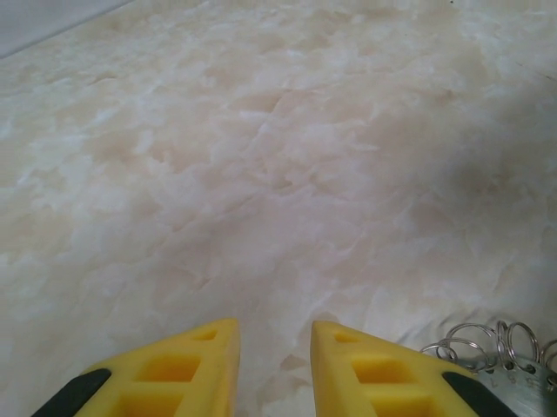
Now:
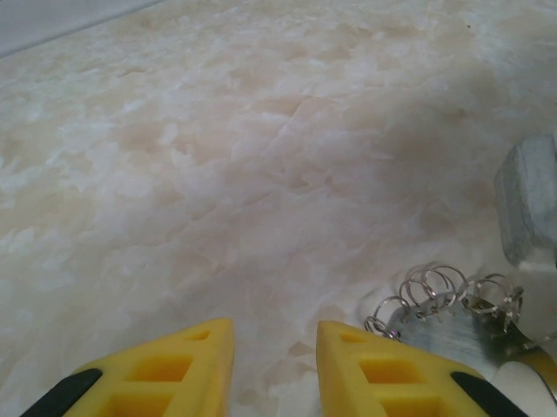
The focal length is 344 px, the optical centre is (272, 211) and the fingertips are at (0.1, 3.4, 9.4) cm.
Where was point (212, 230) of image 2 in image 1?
[194, 241]
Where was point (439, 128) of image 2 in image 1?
[426, 112]
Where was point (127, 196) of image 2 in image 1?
[104, 212]
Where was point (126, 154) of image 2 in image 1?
[101, 166]
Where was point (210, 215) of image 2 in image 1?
[190, 225]
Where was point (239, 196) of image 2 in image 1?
[221, 202]
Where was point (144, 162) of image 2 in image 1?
[119, 173]
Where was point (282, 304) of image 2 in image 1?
[271, 315]
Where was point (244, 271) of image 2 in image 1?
[229, 283]
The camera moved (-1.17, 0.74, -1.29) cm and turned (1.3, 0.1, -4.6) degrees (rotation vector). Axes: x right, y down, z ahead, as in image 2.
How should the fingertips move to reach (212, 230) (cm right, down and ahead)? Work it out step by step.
Same point in image 1: (194, 241)
Lens distortion: small
Without the rotation = (194, 241) rotated by (-1.3, -0.1, 4.6) degrees = (191, 242)
Disparity in x = 191 - 212 = -21 px
Pixels from centre = 191 - 272 = -81 px
Depth = (focal length · move right - pixels from centre · move ahead) / disparity = (344 · (-1.17) - (-81) · (-1.29)) / (-21) = (-402.48 - 104.49) / (-21) = -506.97 / (-21) = 24.1 cm
Right of the camera = (x - centre x) · depth / focal length = (212 - 272) · 24.1 / 344 = -4.2 cm
Down from the camera = (y - centre y) · depth / focal length = (230 - 211) · 24.1 / 344 = 1.3 cm
From the fingertips = (right, down, depth) - fingertips = (-4.2, 1.3, 24.1) - (0.1, 3.4, 9.4) = (-4.3, -2.1, 14.7) cm
Would closing now pinch that exact spot? no
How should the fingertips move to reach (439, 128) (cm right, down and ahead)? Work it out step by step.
Same point in image 1: (426, 112)
Lens distortion: small
Without the rotation = (426, 112) rotated by (-1.3, -0.1, 4.6) degrees = (431, 133)
Disparity in x = 431 - 439 = -8 px, too small to triangulate
Depth ≈ 27.8 cm
Right of the camera = (x - centre x) · depth / focal length = (439 - 272) · 27.8 / 344 = 13.5 cm
Down from the camera = (y - centre y) · depth / focal length = (128 - 211) · 27.8 / 344 = -6.7 cm
From the fingertips = (right, down, depth) - fingertips = (13.5, -6.7, 27.8) - (0.1, 3.4, 9.4) = (13.4, -10.1, 18.4) cm
Would closing now pinch that exact spot? no
